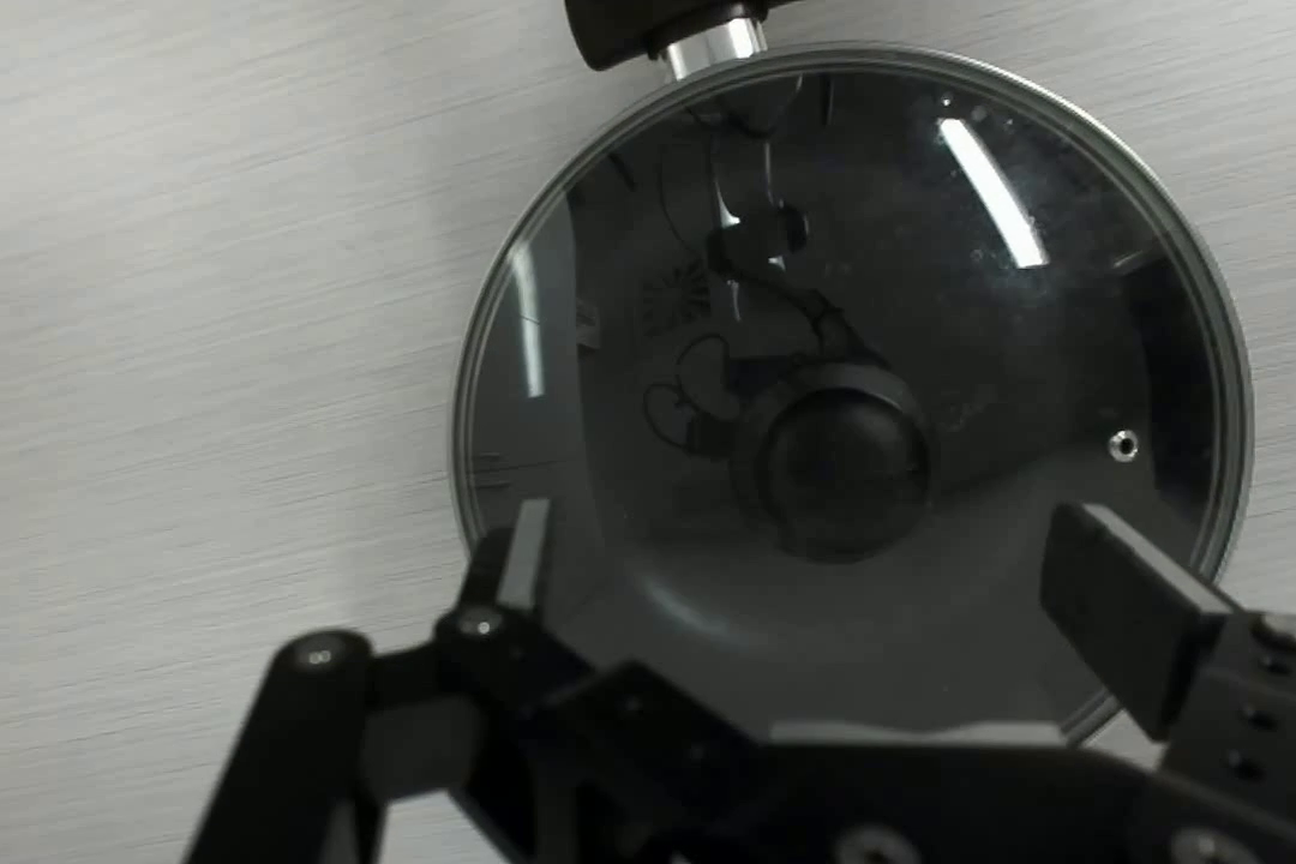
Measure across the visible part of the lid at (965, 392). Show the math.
Physical size: about 24.3 cm
Opposite edges: (457, 387), (1248, 396)
Size in the image = sqrt((1248 - 457)^2 + (396 - 387)^2) = 791 px
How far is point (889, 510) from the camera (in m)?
0.23
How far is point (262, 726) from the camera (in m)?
0.10
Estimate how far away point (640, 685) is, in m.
0.10
